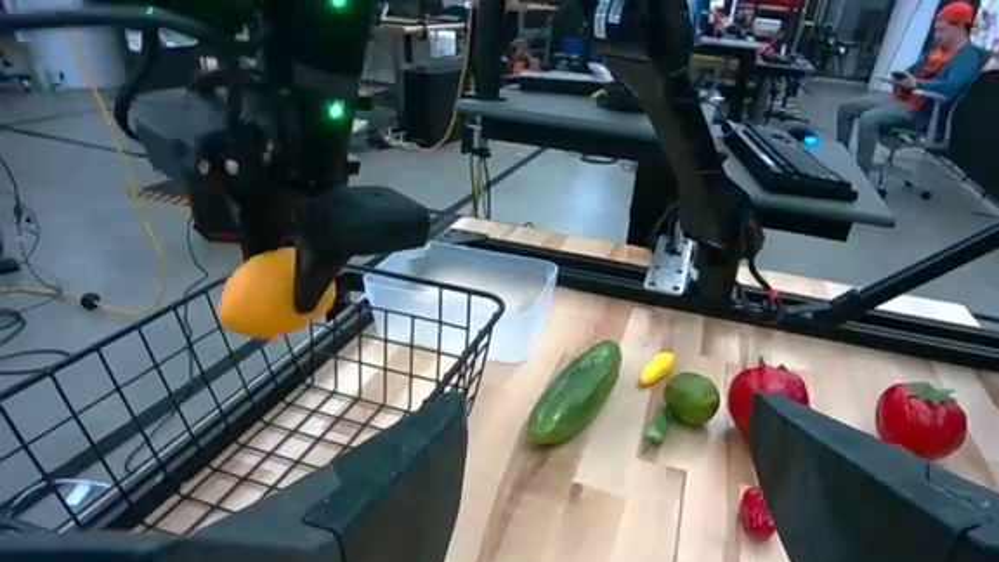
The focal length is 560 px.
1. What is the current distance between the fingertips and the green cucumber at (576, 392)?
approximately 15.4 inches
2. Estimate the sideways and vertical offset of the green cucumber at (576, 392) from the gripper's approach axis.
right 0.1 inches and down 6.9 inches
